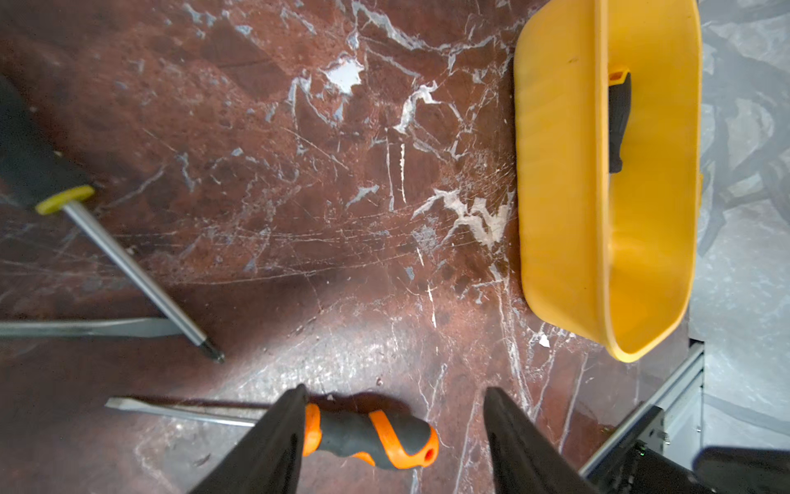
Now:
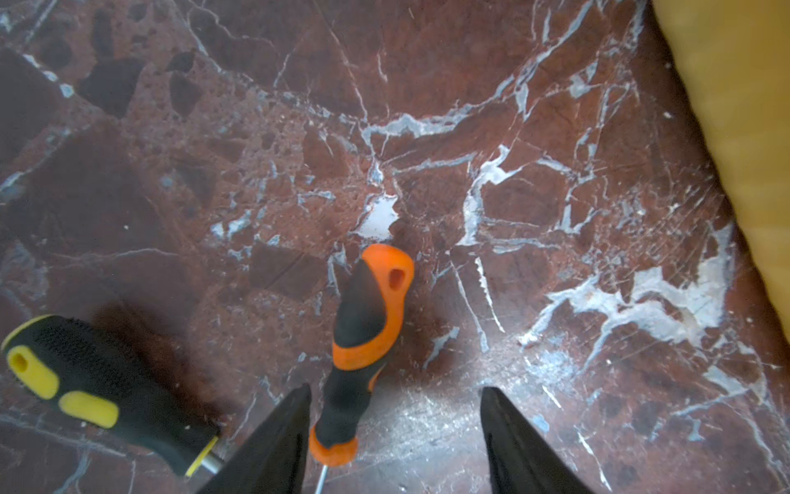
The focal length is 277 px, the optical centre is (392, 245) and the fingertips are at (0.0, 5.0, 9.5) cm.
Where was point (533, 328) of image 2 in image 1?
[422, 207]
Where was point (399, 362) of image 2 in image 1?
[329, 194]
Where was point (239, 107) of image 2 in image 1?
out of view
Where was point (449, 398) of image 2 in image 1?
[358, 237]
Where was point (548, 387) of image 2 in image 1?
[420, 249]
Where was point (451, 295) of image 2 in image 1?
[380, 161]
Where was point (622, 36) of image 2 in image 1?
[499, 66]
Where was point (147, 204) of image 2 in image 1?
out of view
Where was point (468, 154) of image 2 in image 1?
[415, 72]
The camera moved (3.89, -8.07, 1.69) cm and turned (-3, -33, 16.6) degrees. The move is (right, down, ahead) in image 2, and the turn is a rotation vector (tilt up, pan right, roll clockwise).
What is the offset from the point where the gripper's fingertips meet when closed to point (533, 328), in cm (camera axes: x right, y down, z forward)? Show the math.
Match in image 1: (422, 207)
Lens distortion: small
Without the rotation = (422, 207) rotated by (3, 33, -16.6) degrees = (596, 143)
Parallax in y = 143 - 328 = -185 px
Pixels from centre = 143 - 245 = -102 px
Depth = (focal length · move down - pixels from centre · move ahead) / parallax = (277 · (-8.07) - (-102) · 1.69) / (-185) = (-2235.39 - (-172.38)) / (-185) = -2063.01 / (-185) = 11.2 cm
Right of the camera ≈ 5.7 cm
Down from the camera ≈ 3.1 cm
Offset = (right, down, depth) - fingertips = (5.7, 3.1, 11.2) - (0.0, 5.0, 9.5) = (5.7, -1.9, 1.7) cm
Would the fingertips close on that exact spot? no
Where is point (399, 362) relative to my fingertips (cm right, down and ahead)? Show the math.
Match in image 1: (329, 194)
Lens distortion: small
Without the rotation = (329, 194) rotated by (3, 33, -16.6) degrees = (476, 174)
Parallax in y = 174 - 362 = -188 px
Pixels from centre = 174 - 245 = -71 px
Depth = (focal length · move down - pixels from centre · move ahead) / parallax = (277 · (-8.07) - (-71) · 1.69) / (-188) = (-2235.39 - (-119.99)) / (-188) = -2115.4 / (-188) = 11.3 cm
Right of the camera ≈ 0.3 cm
Down from the camera ≈ 4.5 cm
Offset = (right, down, depth) - fingertips = (0.3, 4.5, 11.3) - (0.0, 5.0, 9.5) = (0.3, -0.5, 1.8) cm
Would the fingertips close on that exact spot? no
